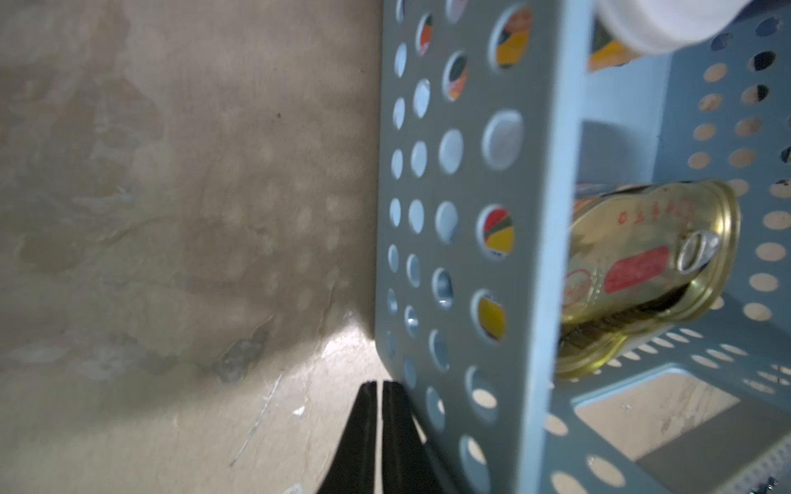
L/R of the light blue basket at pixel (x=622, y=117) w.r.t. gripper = Right
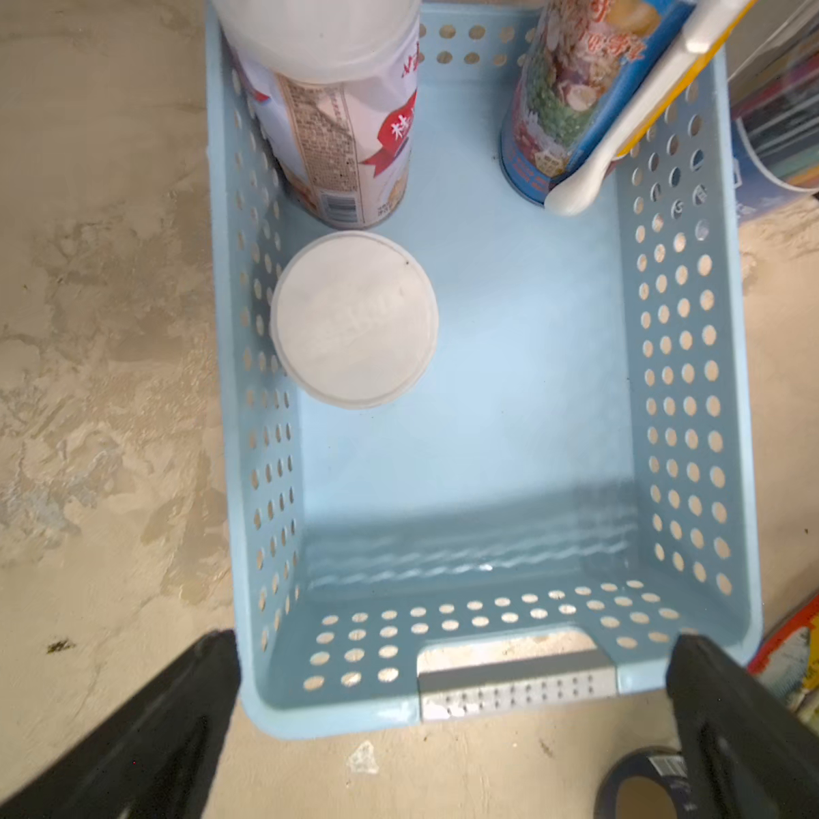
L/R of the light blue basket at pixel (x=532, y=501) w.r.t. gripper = Right
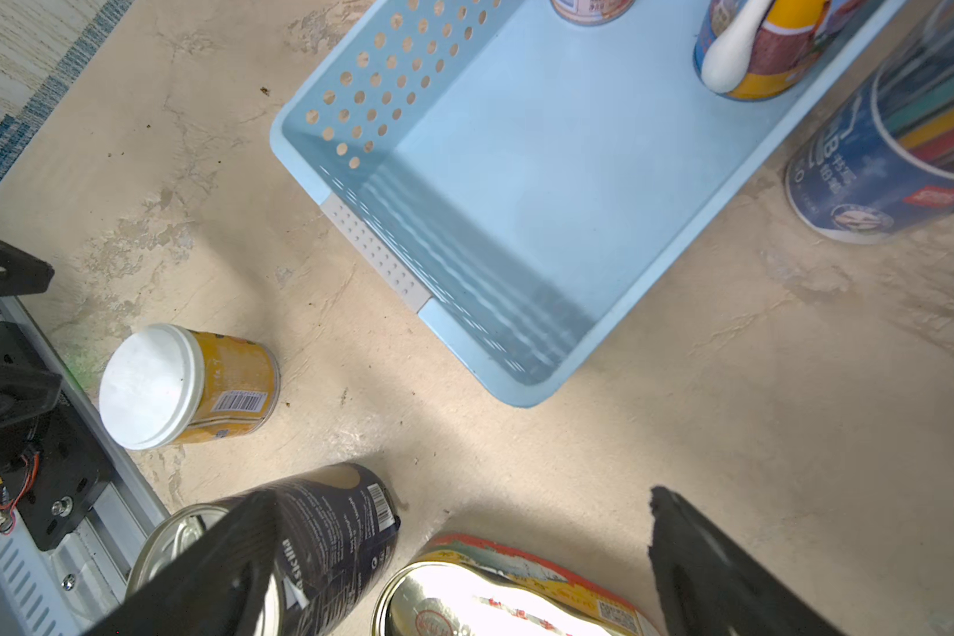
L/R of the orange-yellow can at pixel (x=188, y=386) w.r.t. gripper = Left
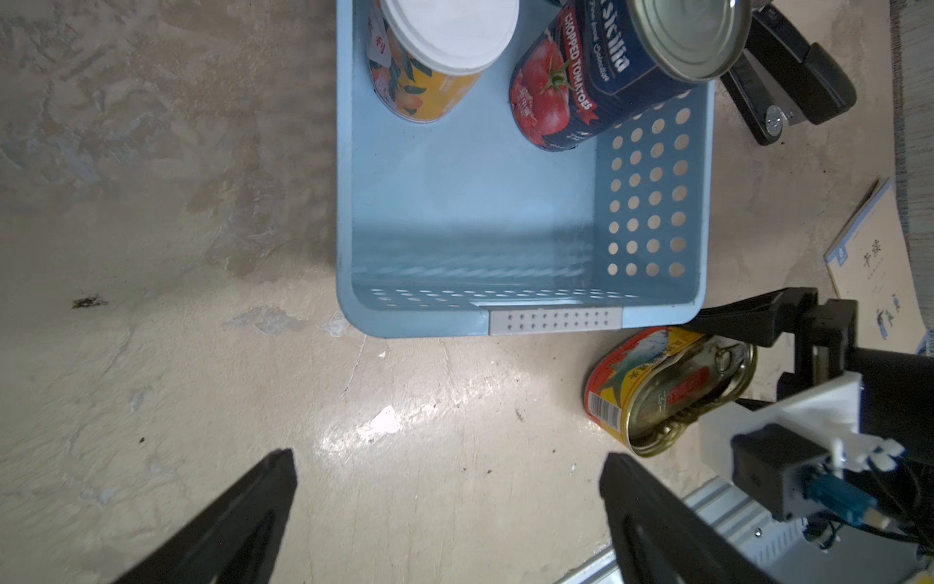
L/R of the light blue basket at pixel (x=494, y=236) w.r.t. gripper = Right
